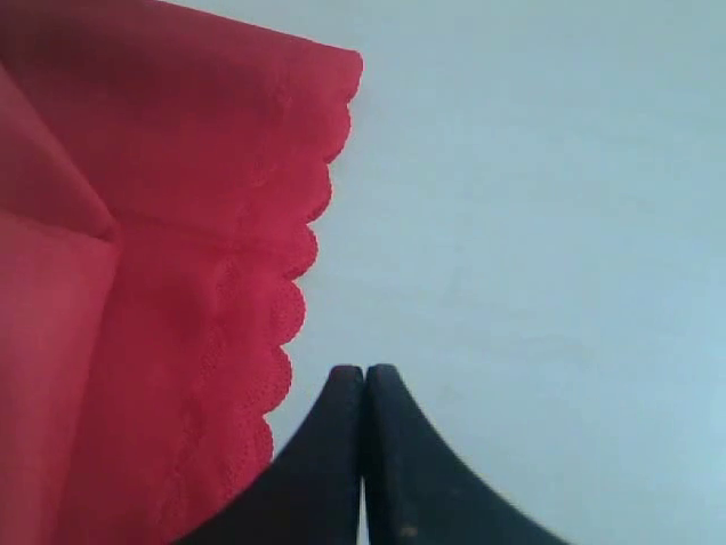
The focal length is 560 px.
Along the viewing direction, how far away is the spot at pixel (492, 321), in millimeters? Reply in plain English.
Seen from the camera, the spot at pixel (492, 321) lies at a depth of 327 mm.
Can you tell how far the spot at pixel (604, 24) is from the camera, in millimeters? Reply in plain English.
The range from the camera to the spot at pixel (604, 24) is 371 mm.
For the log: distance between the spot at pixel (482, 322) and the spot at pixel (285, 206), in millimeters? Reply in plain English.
From the spot at pixel (482, 322) to the spot at pixel (285, 206) it is 131 mm.
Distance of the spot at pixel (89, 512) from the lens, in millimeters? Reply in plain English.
The spot at pixel (89, 512) appears at a camera distance of 262 mm.
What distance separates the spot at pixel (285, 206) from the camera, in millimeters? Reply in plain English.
Looking through the camera, the spot at pixel (285, 206) is about 314 mm away.
